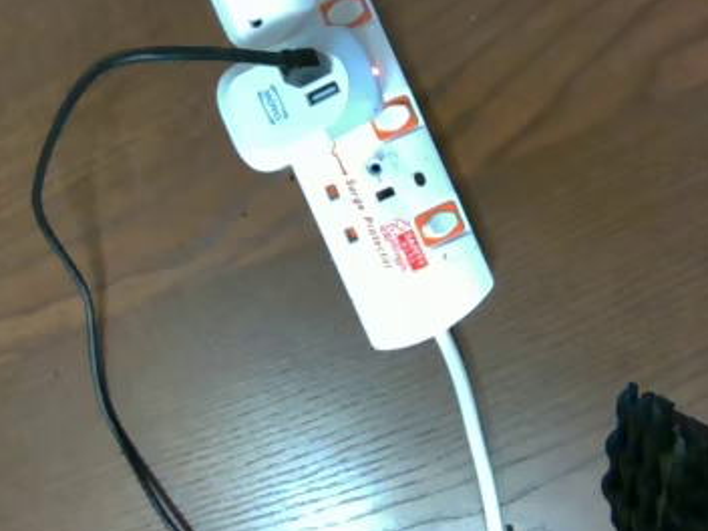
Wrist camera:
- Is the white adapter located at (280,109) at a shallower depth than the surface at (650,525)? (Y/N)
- N
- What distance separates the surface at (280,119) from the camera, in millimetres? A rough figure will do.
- ~277 millimeters
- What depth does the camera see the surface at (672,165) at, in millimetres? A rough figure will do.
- ~327 millimeters
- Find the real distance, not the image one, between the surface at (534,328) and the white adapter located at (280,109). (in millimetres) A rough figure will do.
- ~168 millimeters
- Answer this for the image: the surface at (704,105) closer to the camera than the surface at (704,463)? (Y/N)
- N
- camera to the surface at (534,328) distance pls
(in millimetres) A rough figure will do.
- ~342 millimeters
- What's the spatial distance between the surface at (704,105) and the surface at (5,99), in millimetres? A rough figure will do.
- ~359 millimeters
